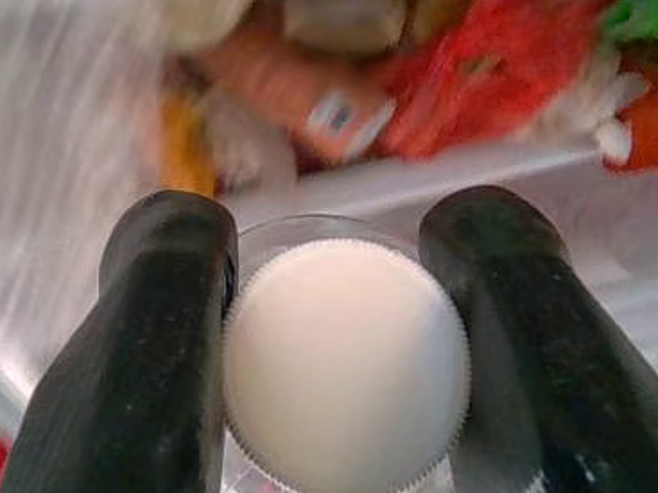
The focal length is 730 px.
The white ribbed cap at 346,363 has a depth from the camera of 8.1 centimetres.
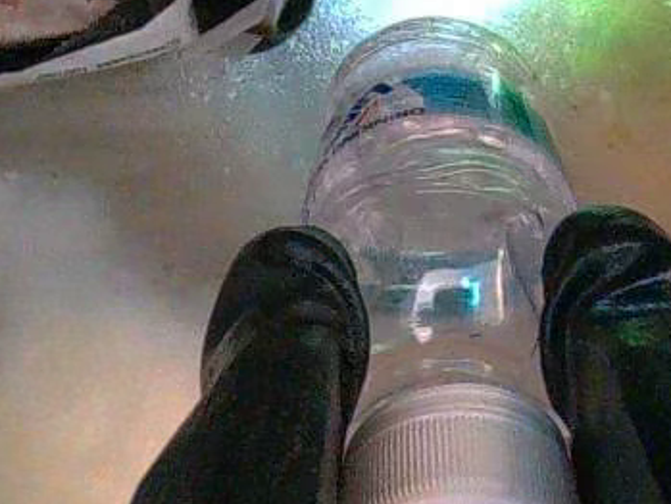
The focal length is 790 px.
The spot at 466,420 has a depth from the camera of 8.0 centimetres.
